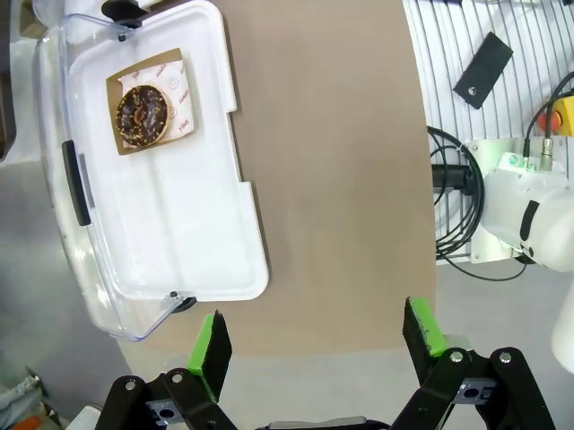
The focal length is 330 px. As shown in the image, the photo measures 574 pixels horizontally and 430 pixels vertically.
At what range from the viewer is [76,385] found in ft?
7.300

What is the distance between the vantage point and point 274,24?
0.396 meters

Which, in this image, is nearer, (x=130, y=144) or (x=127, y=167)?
(x=130, y=144)

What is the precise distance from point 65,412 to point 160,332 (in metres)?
3.430

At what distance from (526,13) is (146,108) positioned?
725 mm

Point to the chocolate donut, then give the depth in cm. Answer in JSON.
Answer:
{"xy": [142, 116], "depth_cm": 43.4}

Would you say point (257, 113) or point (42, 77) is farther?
point (257, 113)

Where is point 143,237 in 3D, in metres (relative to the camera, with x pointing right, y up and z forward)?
(-0.247, -0.032, 0.523)

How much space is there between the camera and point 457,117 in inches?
20.12

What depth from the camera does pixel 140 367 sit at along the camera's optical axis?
75.08 inches

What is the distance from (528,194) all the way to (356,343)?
1.190 ft

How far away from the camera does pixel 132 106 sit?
43.2 cm

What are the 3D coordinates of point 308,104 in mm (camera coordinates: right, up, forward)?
(31, 156, 420)

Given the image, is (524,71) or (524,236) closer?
(524,236)

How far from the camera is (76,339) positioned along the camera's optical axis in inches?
79.04

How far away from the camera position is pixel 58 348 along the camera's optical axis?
2120 millimetres

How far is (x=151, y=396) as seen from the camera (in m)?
0.092

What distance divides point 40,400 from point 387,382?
3585 millimetres
